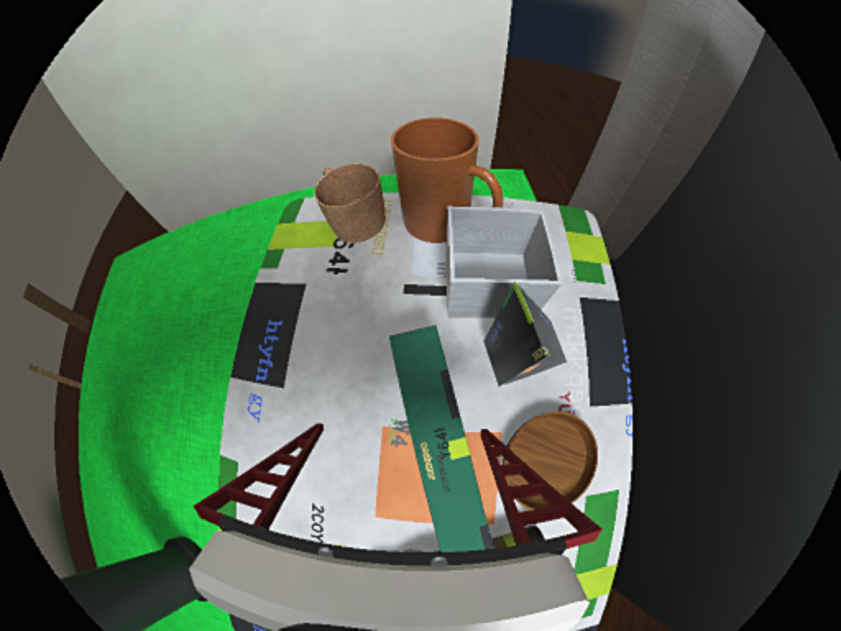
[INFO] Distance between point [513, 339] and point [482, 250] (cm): 13.7 centimetres
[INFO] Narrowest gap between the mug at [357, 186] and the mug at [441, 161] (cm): 1.8 centimetres
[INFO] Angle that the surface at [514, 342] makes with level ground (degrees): 90°
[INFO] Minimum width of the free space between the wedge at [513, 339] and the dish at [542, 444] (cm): 3.5 centimetres
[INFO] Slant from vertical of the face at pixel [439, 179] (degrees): 0°
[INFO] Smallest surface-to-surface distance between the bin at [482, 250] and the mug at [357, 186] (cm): 7.8 centimetres
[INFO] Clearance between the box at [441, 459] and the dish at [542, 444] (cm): 2.5 centimetres
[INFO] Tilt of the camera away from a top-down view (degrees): 22°
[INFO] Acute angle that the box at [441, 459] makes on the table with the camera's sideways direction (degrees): 77°
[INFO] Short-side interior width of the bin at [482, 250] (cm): 7.0 centimetres
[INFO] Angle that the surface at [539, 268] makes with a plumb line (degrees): 0°
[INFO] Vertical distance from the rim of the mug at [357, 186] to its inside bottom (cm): 5.4 centimetres
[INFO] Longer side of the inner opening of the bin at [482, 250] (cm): 8.2 centimetres
